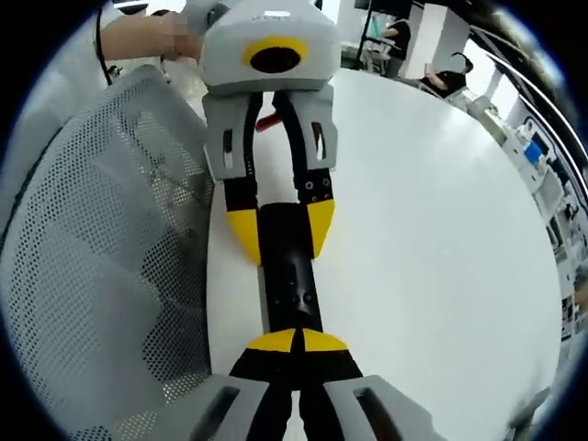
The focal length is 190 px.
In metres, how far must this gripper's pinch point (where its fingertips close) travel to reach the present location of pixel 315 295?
0.02

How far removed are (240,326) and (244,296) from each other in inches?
1.01

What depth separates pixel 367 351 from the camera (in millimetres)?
132

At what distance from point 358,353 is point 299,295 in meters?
0.07

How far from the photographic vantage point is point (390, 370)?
0.403 feet

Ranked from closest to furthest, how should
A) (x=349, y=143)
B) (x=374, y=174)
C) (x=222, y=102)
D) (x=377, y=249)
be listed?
(x=222, y=102) → (x=377, y=249) → (x=374, y=174) → (x=349, y=143)

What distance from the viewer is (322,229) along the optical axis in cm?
14.9

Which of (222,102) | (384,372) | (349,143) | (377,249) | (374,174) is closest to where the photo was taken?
(222,102)

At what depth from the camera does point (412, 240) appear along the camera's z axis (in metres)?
0.18

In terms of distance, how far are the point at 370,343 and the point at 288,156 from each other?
0.720 feet

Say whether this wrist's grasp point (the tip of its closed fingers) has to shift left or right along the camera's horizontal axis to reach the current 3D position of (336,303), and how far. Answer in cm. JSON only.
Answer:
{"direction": "right", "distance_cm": 2.3}

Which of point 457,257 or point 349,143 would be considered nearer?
point 457,257

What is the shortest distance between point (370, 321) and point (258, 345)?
104mm

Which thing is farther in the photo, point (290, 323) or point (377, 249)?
point (377, 249)

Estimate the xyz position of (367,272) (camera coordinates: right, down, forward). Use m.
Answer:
(0.065, 0.034, 0.164)

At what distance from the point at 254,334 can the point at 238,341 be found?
0.56 inches

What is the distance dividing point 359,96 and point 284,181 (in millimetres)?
345

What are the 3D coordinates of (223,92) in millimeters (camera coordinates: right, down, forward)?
(-45, -88, 90)

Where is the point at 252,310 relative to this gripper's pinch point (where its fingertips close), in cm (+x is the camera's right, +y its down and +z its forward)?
(-4.6, 0.6, 1.6)

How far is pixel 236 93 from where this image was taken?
0.310ft

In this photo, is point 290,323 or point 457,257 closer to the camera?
point 290,323

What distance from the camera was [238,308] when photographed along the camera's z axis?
0.473 feet

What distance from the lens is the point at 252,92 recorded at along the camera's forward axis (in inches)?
3.86

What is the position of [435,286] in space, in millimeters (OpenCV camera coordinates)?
(147, 54, 159)

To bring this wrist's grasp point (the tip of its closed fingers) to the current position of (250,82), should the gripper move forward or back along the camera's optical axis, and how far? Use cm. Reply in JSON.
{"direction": "back", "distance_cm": 4.6}

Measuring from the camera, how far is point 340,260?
0.17 m

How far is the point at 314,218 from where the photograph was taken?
14.3 centimetres
